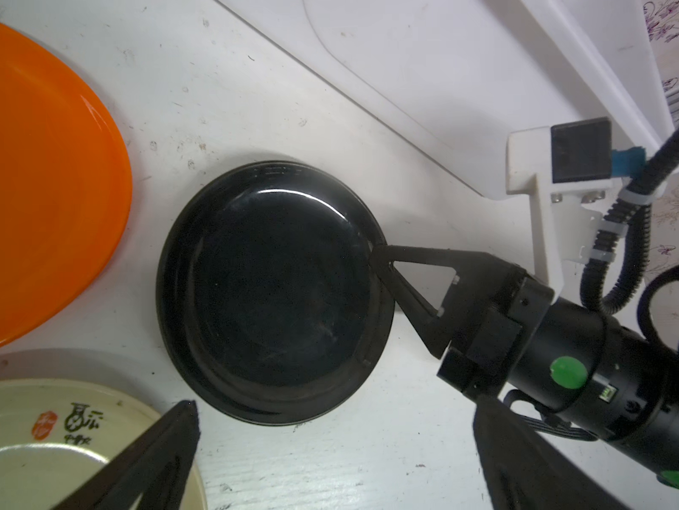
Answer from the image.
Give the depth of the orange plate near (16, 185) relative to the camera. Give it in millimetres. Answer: Depth: 131 mm.
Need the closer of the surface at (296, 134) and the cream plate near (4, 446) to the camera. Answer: Should be the cream plate near (4, 446).
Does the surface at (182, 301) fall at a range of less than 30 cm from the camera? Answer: Yes
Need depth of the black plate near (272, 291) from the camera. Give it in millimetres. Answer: Looks like 185 mm.
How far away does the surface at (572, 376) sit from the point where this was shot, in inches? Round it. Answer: The depth is 6 in.
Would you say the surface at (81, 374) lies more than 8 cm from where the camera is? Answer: Yes
